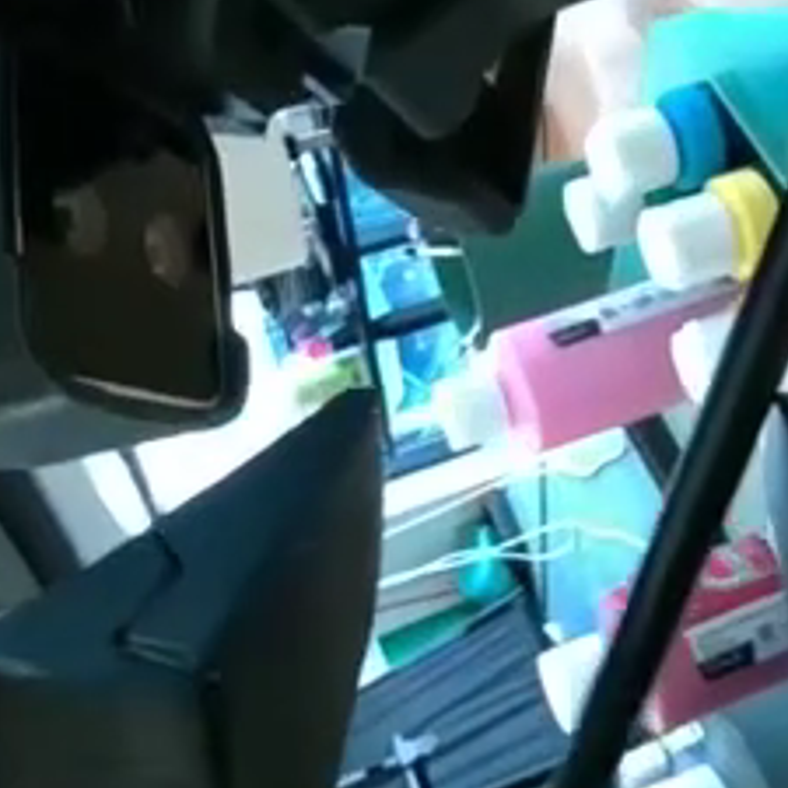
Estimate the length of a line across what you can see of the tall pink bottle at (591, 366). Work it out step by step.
Real size ≈ 4.5 cm
Opposite edges: (573, 309), (611, 425)
Size in the image = sqrt((611 - 573)^2 + (425 - 309)^2) = 122 px
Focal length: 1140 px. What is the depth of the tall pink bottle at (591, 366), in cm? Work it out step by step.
Distance = focal length * real size / size in the image = 1140 * 4.5 / 122 = 42.0 cm
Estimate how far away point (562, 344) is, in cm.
42.0
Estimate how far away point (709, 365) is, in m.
0.34
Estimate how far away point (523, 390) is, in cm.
41.5
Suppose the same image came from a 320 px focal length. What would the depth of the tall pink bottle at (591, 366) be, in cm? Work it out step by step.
Distance = focal length * real size / size in the image = 320 * 4.5 / 122 = 11.8 cm
